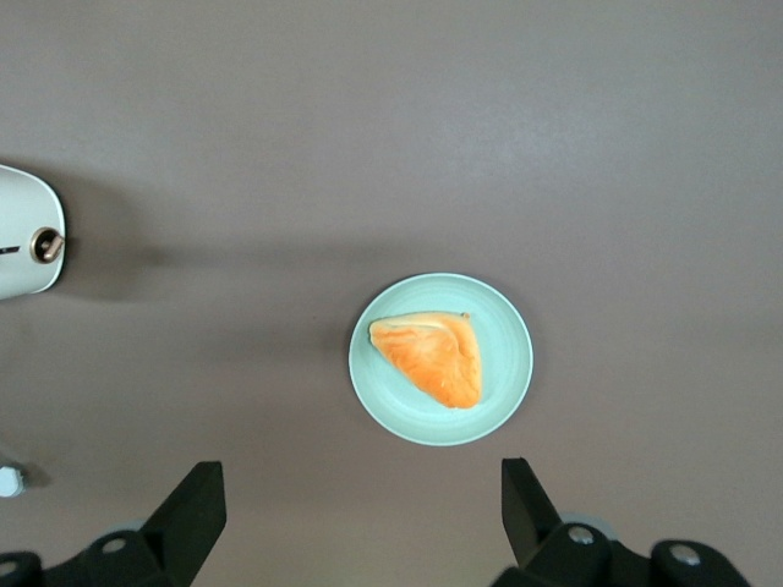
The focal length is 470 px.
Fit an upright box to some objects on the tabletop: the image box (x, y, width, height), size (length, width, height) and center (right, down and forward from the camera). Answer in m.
1. light blue plate: [349, 273, 184, 173], [0.196, 0.196, 0.018], [0.055, 0.076, 0.526] m

